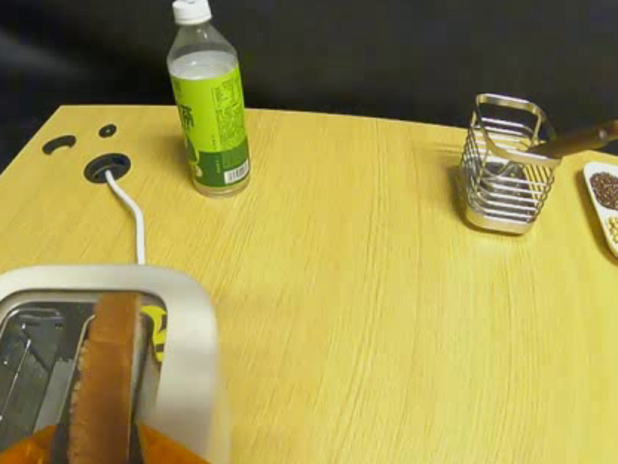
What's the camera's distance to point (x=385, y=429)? 31 cm
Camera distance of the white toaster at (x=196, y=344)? 17 cm
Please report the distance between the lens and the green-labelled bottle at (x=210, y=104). 41 cm
